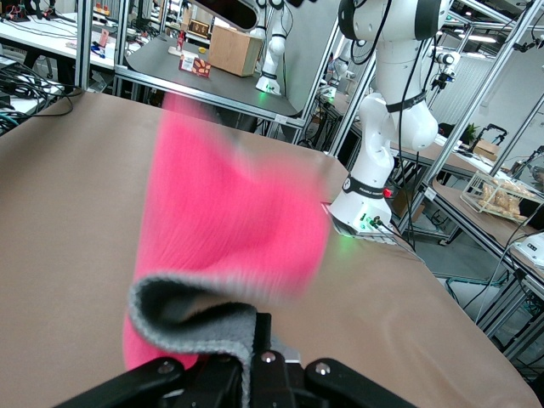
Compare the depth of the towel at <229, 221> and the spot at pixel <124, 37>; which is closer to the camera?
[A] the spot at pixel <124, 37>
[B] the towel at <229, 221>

B

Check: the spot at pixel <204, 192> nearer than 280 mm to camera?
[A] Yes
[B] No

A

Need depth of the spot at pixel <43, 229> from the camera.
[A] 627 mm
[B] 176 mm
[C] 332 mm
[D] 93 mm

A

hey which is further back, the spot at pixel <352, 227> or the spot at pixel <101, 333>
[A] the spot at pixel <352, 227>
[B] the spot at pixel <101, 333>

A

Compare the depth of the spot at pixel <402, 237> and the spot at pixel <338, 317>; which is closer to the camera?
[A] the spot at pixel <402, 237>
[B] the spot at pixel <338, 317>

B

